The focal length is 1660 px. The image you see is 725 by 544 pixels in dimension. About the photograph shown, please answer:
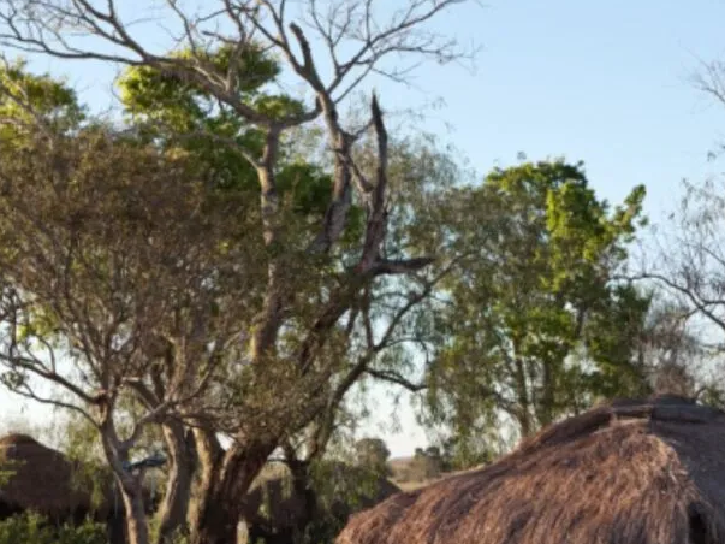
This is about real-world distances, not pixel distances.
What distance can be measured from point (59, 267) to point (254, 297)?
2.44 m

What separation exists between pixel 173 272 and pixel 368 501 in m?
13.5

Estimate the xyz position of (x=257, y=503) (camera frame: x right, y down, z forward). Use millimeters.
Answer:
(-1987, 4402, 31647)

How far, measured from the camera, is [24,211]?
1698 centimetres

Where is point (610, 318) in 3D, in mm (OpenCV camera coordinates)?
(3959, 739, 26397)

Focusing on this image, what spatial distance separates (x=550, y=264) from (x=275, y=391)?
28.8 feet

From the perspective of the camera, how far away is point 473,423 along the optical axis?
22.1 m

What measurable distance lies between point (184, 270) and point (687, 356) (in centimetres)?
1258

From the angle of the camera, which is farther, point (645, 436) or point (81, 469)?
point (81, 469)

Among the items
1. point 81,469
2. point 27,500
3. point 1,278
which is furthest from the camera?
point 27,500

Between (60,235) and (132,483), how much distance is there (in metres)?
2.89

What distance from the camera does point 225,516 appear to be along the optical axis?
21.2 meters

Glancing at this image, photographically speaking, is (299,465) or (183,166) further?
(299,465)

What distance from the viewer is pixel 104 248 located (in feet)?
57.1

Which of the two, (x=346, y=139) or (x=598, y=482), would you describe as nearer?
(x=598, y=482)

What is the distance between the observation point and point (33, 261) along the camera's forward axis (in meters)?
17.3

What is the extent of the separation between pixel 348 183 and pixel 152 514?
1466 cm

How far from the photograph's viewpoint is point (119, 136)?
63.7 feet

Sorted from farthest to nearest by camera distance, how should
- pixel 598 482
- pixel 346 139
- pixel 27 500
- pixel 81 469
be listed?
pixel 27 500
pixel 81 469
pixel 346 139
pixel 598 482

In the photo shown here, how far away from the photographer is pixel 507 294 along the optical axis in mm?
24217

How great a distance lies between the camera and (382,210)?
70.0 feet

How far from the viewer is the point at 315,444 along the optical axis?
2184cm

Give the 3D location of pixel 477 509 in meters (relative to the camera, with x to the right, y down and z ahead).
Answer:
(1.04, 2.15, 14.94)
